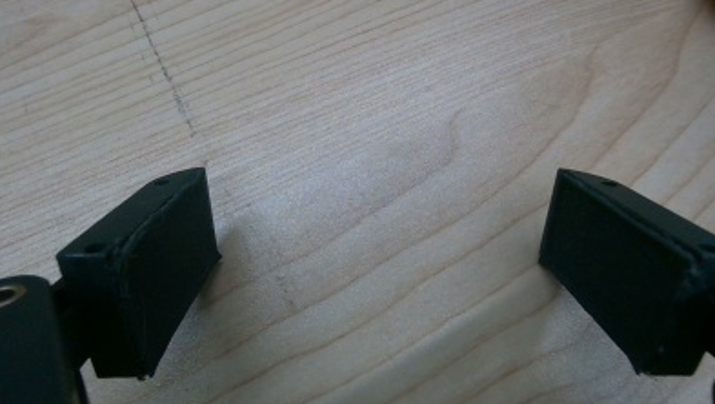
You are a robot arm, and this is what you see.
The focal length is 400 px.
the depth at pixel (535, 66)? 127 mm or so.
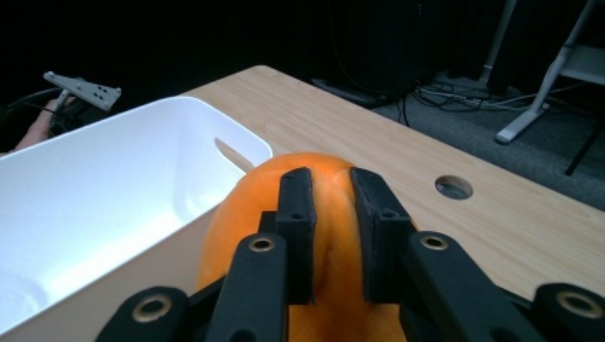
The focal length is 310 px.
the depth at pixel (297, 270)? 76 mm or so.
